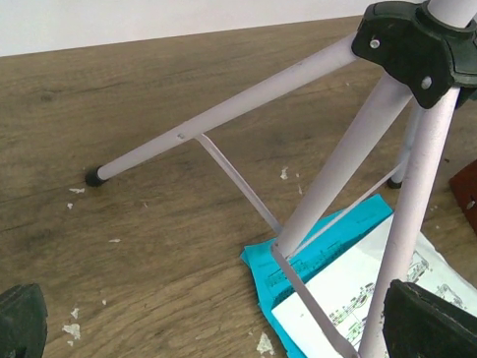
1. What is the full left/right, up/down, forward/back move of the jaws toward the thin metal rod at (336, 56)? Reply in plain English.
To land the fingertips on the thin metal rod at (336, 56), translate the gripper 6.3 cm right, 3.9 cm up and 13.0 cm forward.
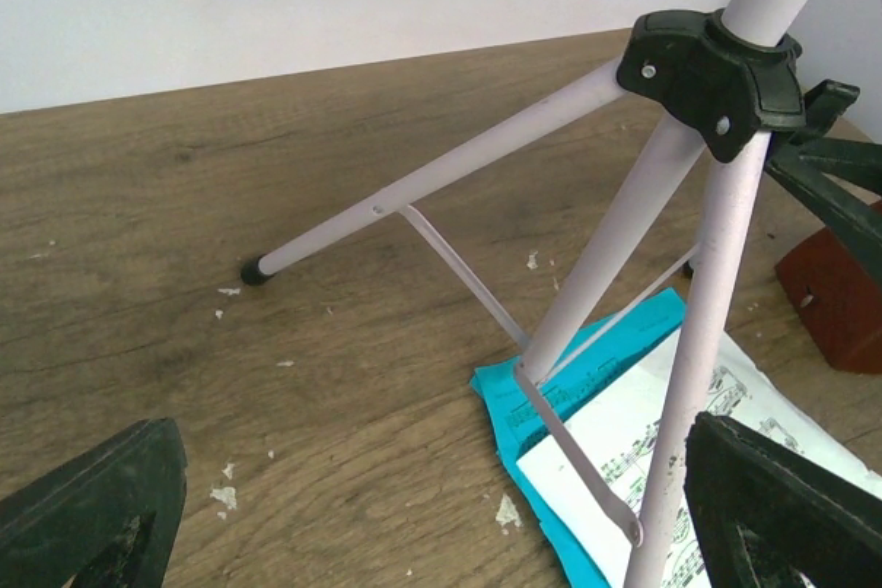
2. What is the full left/right, up/down, forward/back move of the jaws toward the thin metal rod at (595, 91)? Reply in plain English.
To land the fingertips on the thin metal rod at (595, 91), translate the gripper 5.7 cm right, 3.5 cm up and 13.3 cm forward.
